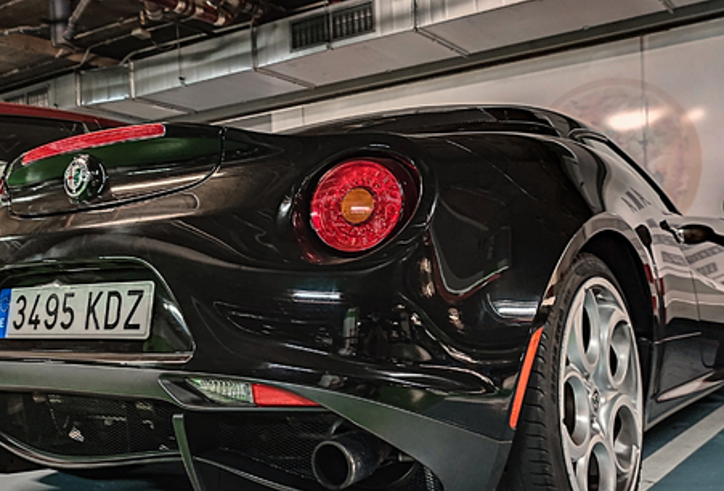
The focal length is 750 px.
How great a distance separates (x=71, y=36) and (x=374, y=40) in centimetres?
323

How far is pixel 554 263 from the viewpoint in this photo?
1455 millimetres

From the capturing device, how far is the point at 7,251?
5.64ft

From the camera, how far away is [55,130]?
3348 millimetres

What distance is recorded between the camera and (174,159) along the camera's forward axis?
158cm

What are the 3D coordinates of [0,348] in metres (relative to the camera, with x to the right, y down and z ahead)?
(-0.82, 0.23, 1.68)

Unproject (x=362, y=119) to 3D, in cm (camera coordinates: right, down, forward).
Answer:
(0, -39, 233)

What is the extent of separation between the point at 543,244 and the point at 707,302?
139 cm

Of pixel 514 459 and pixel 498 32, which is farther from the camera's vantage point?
pixel 498 32

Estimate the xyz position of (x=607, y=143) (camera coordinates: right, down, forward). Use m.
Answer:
(0.87, -0.36, 2.67)

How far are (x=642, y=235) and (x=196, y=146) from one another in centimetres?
116

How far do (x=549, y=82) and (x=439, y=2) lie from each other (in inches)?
54.1

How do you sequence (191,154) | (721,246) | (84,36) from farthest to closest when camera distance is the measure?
(84,36)
(721,246)
(191,154)

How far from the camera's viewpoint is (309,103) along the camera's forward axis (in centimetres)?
877

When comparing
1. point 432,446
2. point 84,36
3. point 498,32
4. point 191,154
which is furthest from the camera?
point 84,36

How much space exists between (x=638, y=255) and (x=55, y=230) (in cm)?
139

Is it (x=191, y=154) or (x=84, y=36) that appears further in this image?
(x=84, y=36)

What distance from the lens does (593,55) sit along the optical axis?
22.1 ft

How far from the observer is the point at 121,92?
354 inches

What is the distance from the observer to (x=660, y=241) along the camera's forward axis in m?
2.14

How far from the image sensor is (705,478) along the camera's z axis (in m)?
2.19

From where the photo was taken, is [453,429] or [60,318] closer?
[453,429]

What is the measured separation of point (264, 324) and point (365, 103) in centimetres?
713
